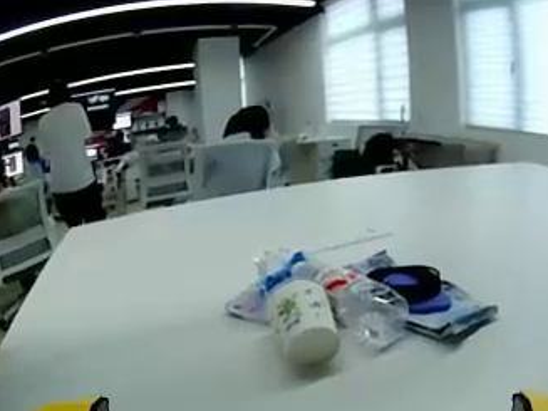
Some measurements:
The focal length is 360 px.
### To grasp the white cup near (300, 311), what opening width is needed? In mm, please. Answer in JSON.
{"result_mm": 60}

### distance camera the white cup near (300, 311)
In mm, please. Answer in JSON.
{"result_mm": 347}

